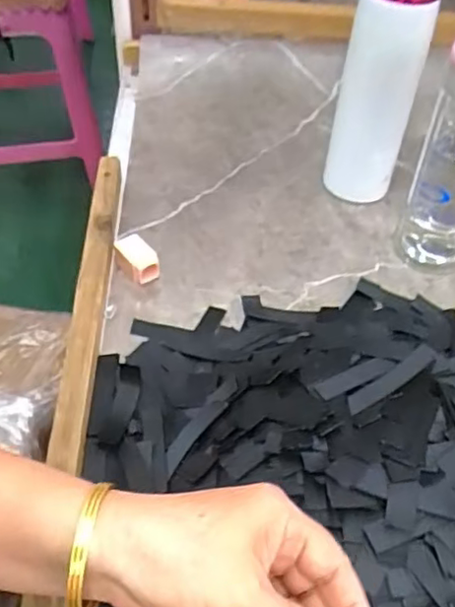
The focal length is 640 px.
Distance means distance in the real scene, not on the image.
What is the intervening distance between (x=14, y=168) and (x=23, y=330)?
95.6 cm

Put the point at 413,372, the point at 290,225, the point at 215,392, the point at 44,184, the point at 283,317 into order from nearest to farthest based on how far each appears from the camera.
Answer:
the point at 413,372, the point at 215,392, the point at 283,317, the point at 290,225, the point at 44,184

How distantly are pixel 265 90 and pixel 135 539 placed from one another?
60.9 cm

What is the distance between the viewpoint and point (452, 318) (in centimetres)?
51.7

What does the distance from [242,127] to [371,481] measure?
0.47 metres

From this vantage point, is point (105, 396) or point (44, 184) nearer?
point (105, 396)

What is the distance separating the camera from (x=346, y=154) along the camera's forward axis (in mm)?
600

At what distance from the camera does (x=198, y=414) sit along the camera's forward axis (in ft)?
1.40

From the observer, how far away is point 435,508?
0.33 m

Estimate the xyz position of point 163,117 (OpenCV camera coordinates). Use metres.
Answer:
(-0.068, -0.199, 0.702)

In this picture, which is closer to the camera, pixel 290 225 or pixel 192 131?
pixel 290 225

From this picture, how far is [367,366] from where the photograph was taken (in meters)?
0.40

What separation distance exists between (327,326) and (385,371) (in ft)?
0.30

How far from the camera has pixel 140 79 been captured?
2.474 feet

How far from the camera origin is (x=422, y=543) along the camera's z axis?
32.4 cm

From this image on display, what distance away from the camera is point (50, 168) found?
159.6 cm

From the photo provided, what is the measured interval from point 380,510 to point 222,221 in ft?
1.11

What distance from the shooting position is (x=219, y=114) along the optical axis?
0.71 meters

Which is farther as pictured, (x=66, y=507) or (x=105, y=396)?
(x=105, y=396)

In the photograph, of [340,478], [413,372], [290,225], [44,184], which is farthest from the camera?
[44,184]

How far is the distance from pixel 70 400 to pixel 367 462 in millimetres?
199

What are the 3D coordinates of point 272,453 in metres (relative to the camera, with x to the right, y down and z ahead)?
(0.026, 0.087, 0.365)

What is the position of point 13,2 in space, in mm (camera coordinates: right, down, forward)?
(-442, -621, 1377)
